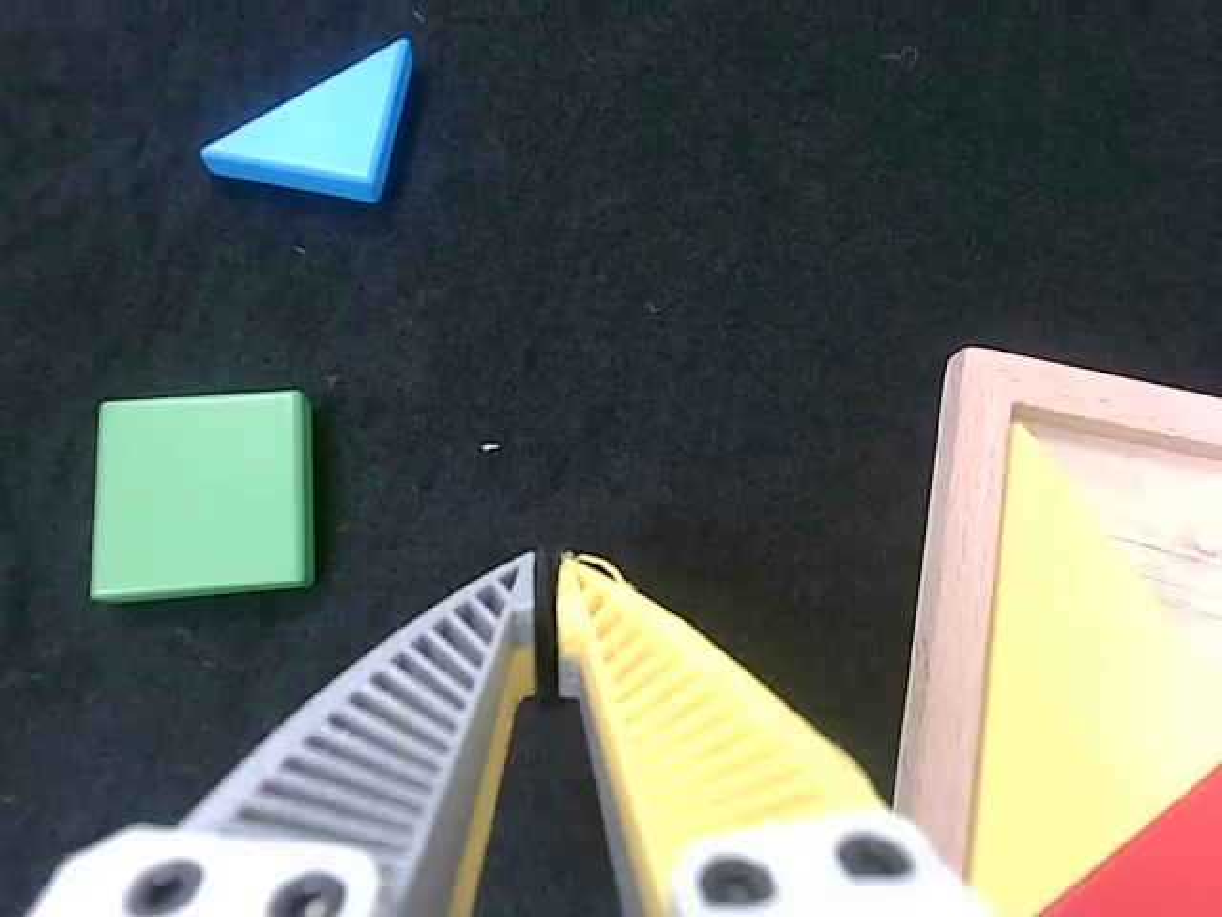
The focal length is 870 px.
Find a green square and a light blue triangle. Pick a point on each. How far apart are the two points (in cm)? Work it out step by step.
Green square: at (205, 478), depth ≈ 15.3 cm
Light blue triangle: at (325, 142), depth ≈ 17.3 cm
Gap in the image plane ≈ 6.8 cm
Depth gap = 17.3 − 15.3 = 2.0 cm
Straight-line distance = √(gap in the image plane² + depth gap²) = √(6.8² + 2.0²) = 7.1 cm
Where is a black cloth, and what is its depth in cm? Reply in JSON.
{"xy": [680, 256], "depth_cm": 17.8}
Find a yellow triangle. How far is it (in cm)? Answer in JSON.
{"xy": [1100, 705], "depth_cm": 15.9}
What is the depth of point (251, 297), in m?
0.171
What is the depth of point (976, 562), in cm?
16.5
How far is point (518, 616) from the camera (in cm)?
12.2
